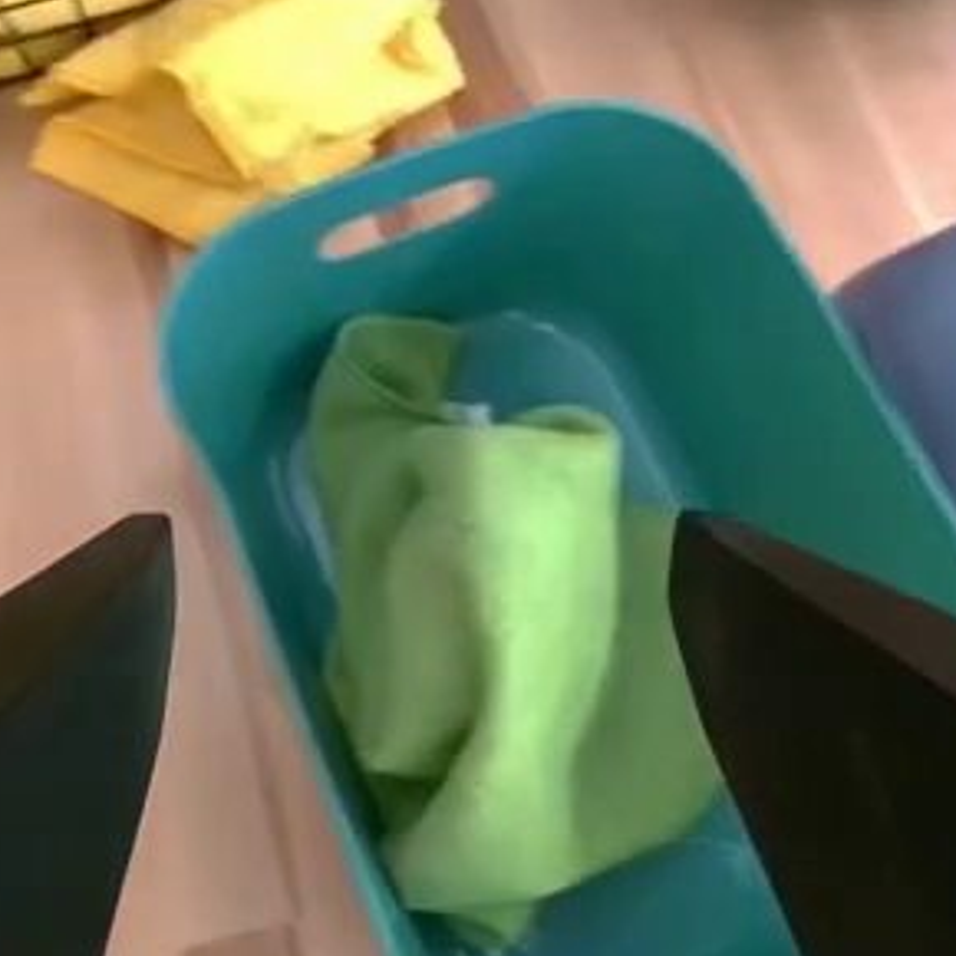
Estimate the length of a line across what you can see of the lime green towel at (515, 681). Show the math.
Actual size ≈ 20.5 cm
Opposite edges: (450, 325), (555, 895)
Size in the image = sqrt((555 - 450)^2 + (895 - 325)^2) = 580 px
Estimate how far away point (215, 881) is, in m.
0.368
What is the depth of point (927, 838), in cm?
6.8
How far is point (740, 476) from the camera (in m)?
0.378
